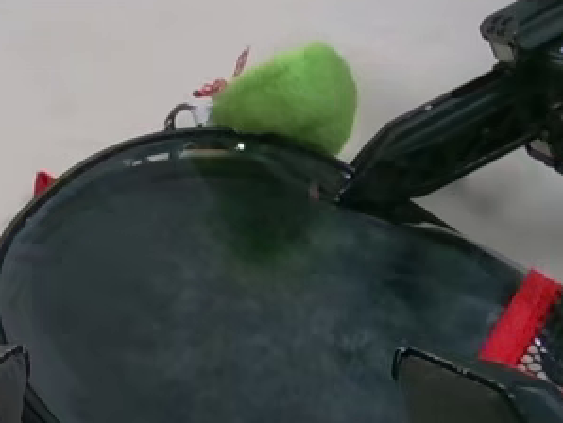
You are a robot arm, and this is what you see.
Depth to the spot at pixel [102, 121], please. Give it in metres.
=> about 0.343 m
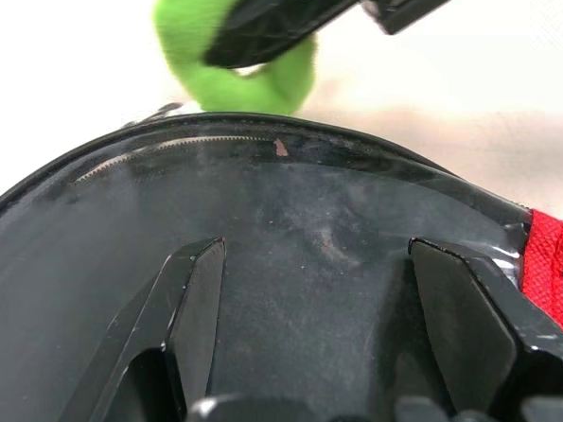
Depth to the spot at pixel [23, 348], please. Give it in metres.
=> about 0.098 m
